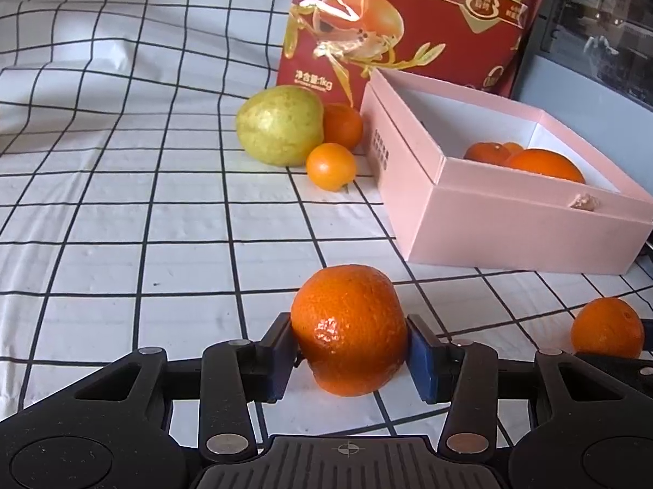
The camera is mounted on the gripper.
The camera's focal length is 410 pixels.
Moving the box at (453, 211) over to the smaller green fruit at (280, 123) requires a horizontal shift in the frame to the left.
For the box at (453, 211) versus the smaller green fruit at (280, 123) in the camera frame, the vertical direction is down.
